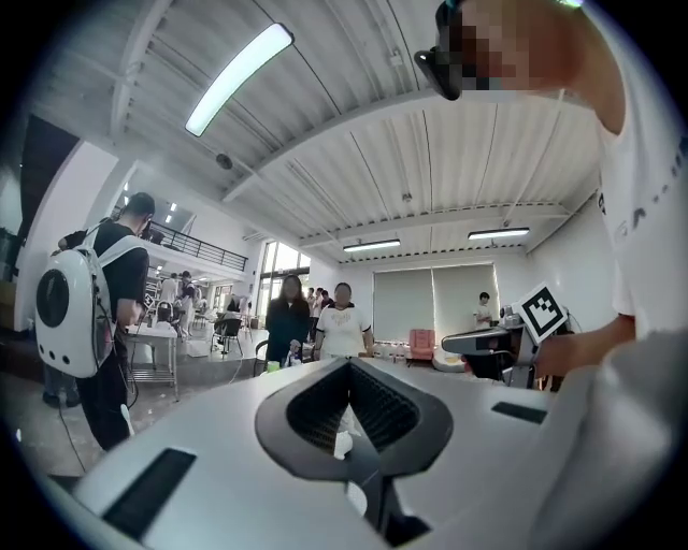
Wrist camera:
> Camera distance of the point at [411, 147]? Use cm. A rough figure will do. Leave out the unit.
138
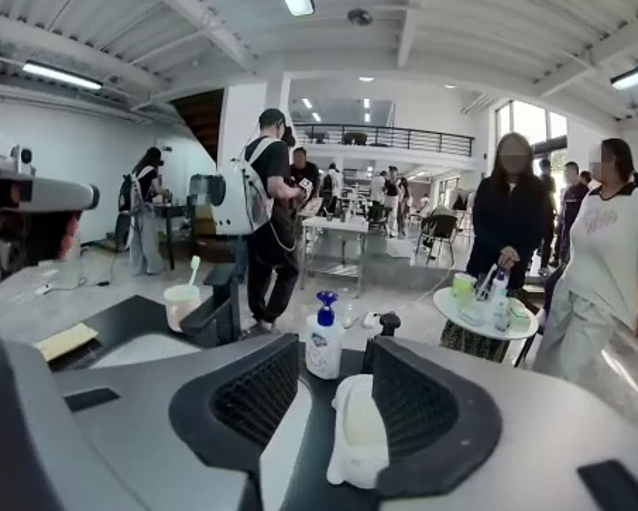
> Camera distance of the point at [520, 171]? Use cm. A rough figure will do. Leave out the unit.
77
